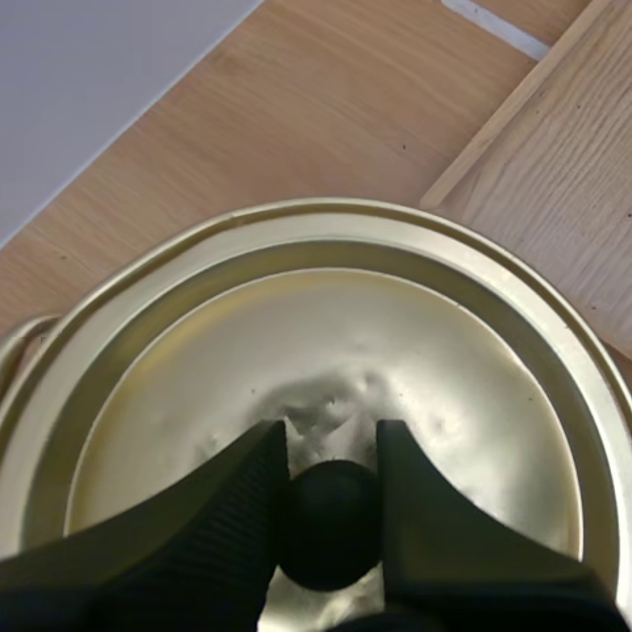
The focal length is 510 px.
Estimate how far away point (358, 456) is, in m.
0.134
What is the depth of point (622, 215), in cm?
24.3
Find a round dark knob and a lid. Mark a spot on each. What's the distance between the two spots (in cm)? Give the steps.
Round dark knob: at (329, 506), depth: about 11.0 cm
Lid: at (329, 316), depth: about 14.3 cm
Difference in the image plane: about 4.1 cm
Depth difference = 14.3 - 11.0 = 3.3 cm
Total distance = sqrt(difference in the image plane^2 + depth difference^2) = sqrt(4.1^2 + 3.3^2) = 5.3 cm
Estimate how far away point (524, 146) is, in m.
0.251
